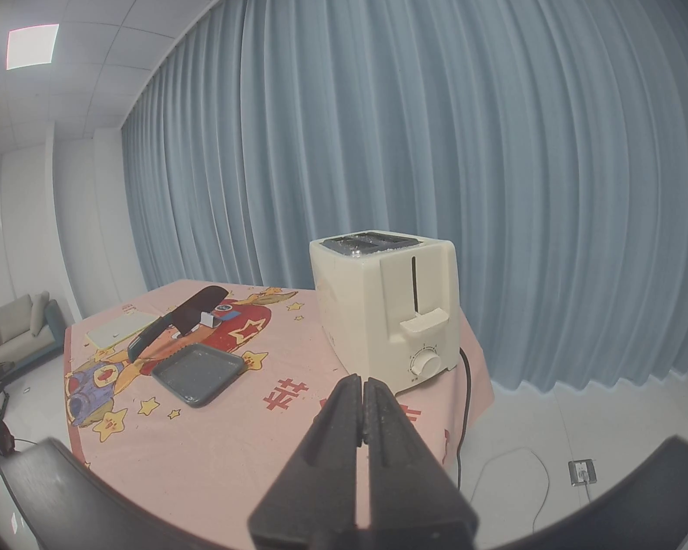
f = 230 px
From the camera's point of view, which is nearer: point x=488, y=104 or point x=412, y=294? Reply in plain English. It's point x=412, y=294.
I'm trying to figure out how much farther back point x=404, y=147 is than the toaster near x=382, y=303. Any idea? Reply in plain English. Approximately 65.3 centimeters.
As seen in the photo, which lies farther from the camera: point x=279, y=208 or point x=399, y=392? Reply in plain English. Point x=279, y=208 is further away.
Camera-to-point x=308, y=98 range? Reply in plain English. Close to 91.8 centimeters.
does point x=203, y=423 exceed 16 centimeters in distance from the camera yes
